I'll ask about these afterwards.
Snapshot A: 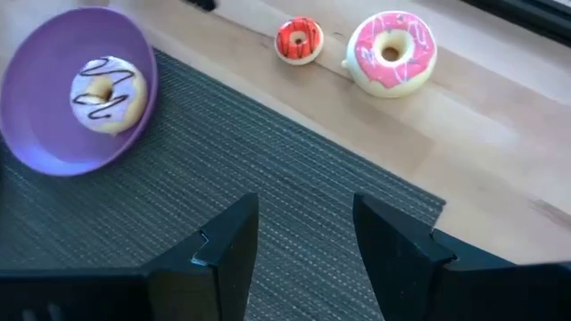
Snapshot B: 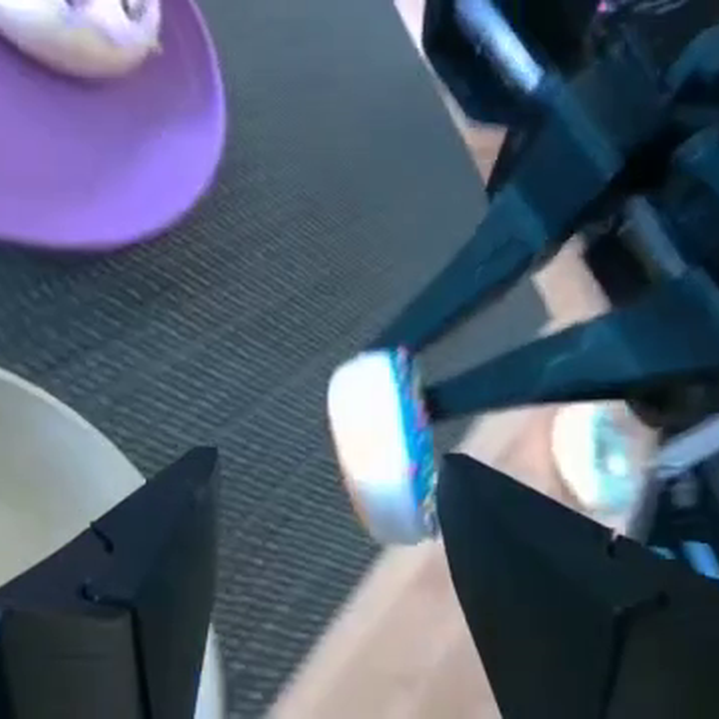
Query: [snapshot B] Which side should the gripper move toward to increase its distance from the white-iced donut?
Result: right
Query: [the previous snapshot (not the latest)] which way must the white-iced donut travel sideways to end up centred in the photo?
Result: right
